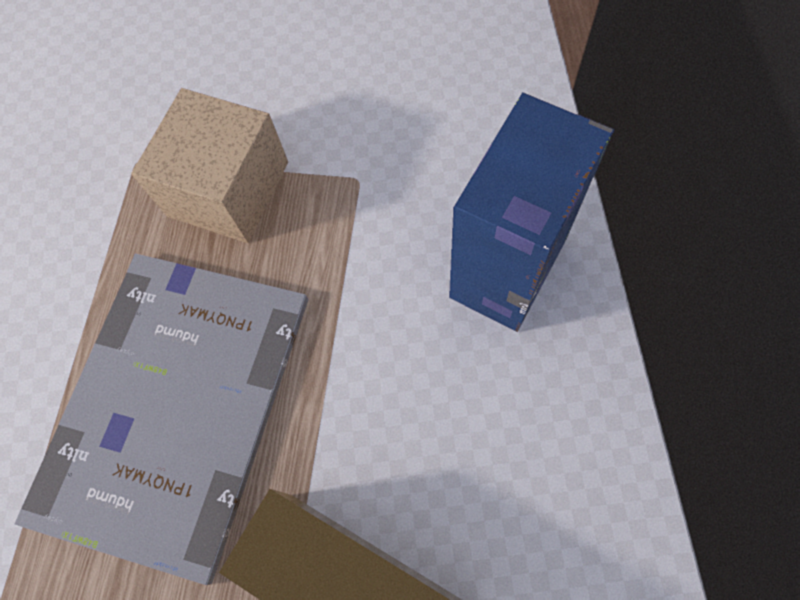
The surface at (660, 114) farther than the surface at (566, 558) by (inches)? Digits only.
24.0
I need to know: is the box @ (521, 207) over 30 in from the camera? Write 1 for yes and 0 for no.
0
Which one is farther, camera-wise: the surface at (141, 176) or the surface at (344, 581)?
surface at (141, 176)
Give me the range from the camera to the surface at (214, 334). Report lengths in inches. Digits only.
20.8
the camera and the book @ (166, 418) less than 30 in apart? Write 1 for yes and 0 for no.
1
